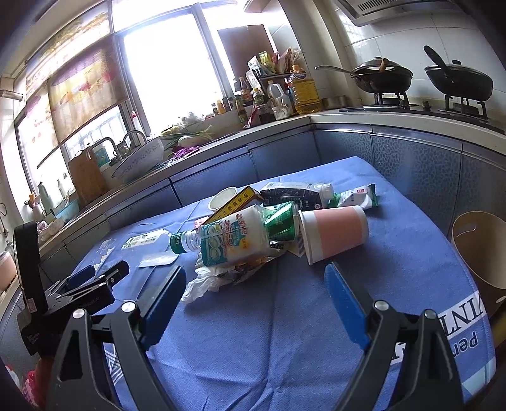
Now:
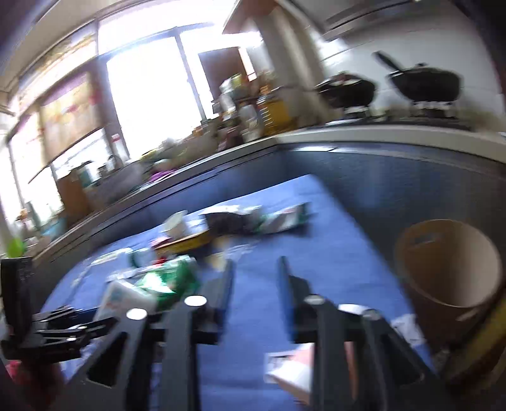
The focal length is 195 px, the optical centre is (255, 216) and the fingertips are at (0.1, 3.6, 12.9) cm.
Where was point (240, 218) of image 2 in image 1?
[314, 195]
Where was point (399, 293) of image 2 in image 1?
[466, 274]
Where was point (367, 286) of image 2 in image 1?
[444, 267]
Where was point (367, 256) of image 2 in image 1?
[440, 240]
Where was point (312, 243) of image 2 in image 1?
[390, 225]
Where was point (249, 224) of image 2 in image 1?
[322, 203]
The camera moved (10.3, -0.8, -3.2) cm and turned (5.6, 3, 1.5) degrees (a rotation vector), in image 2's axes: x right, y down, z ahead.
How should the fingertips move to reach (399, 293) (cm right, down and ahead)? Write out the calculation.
In image 1: (466, 274)
Lens distortion: too large to triangulate
Depth ≈ 15.5 cm
Right of the camera ≈ 15.5 cm
Down from the camera ≈ 8.3 cm
From the fingertips = (right, down, depth) − fingertips = (15.5, 8.3, 15.5) − (0.1, 3.6, 12.9) = (15.4, 4.7, 2.6) cm
Between the fingers? no
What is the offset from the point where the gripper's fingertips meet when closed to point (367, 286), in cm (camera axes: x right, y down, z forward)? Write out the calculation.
In image 1: (444, 267)
Lens distortion: too large to triangulate
Depth ≈ 18.4 cm
Right of the camera ≈ 12.8 cm
Down from the camera ≈ 8.0 cm
From the fingertips = (right, down, depth) − fingertips = (12.8, 8.0, 18.4) − (0.1, 3.6, 12.9) = (12.7, 4.4, 5.5) cm
Between the fingers? no
